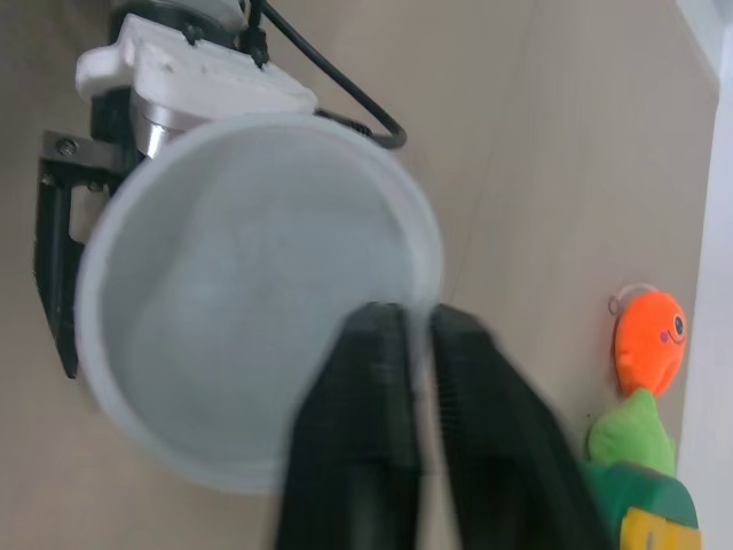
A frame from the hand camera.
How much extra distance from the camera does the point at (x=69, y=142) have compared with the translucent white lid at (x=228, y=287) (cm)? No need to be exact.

Approximately 5 cm

